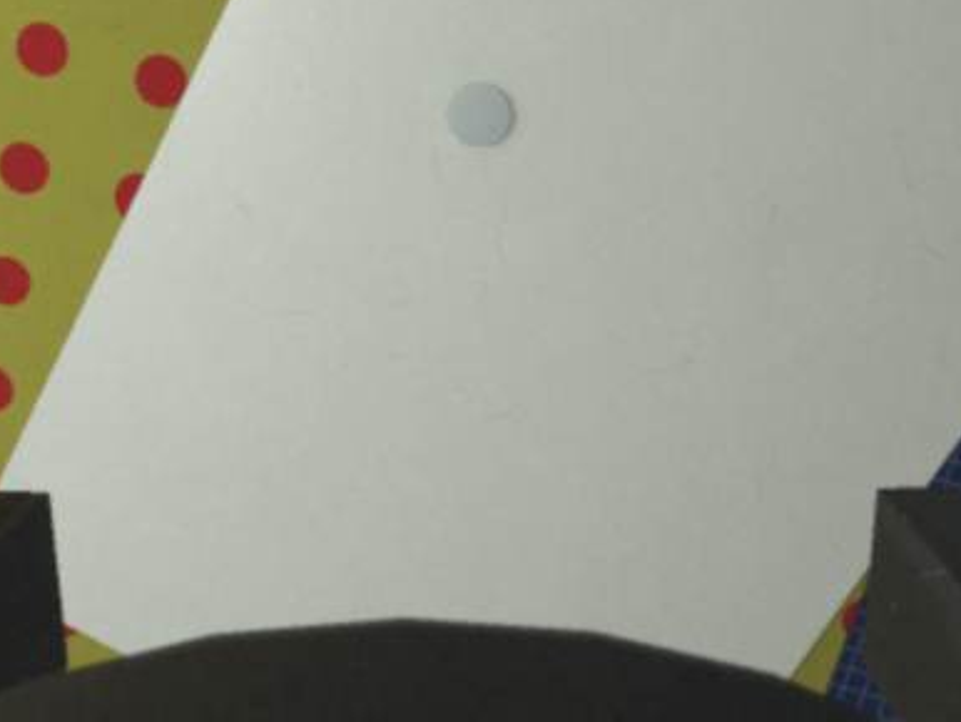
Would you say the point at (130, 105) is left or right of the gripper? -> left
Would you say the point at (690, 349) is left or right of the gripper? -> right
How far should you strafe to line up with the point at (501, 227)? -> 6 millimetres to the right
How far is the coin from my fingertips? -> 254 millimetres
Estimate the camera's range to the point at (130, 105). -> 358 millimetres
